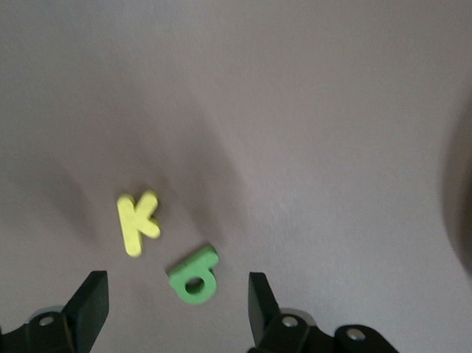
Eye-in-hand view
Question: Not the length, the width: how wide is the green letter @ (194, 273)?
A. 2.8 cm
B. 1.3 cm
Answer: A

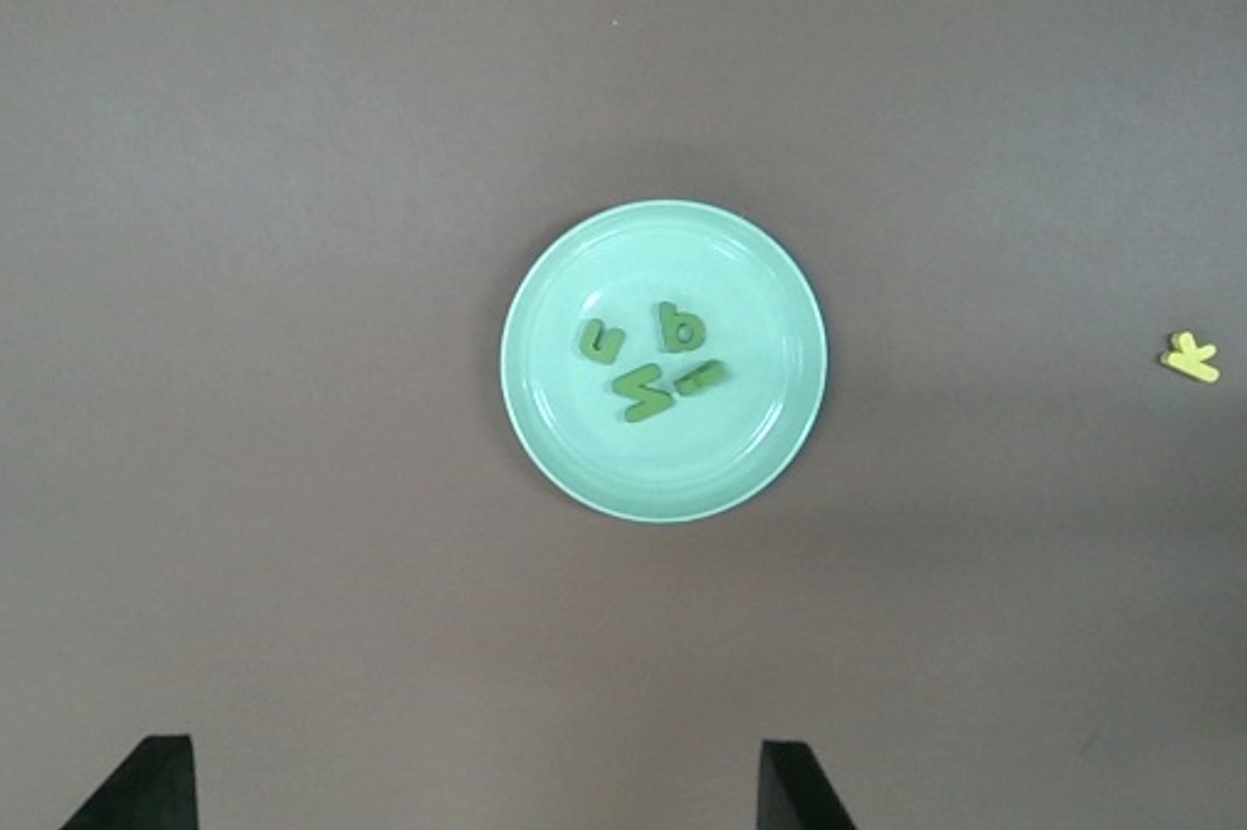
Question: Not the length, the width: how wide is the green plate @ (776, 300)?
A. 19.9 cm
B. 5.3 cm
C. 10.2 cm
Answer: A

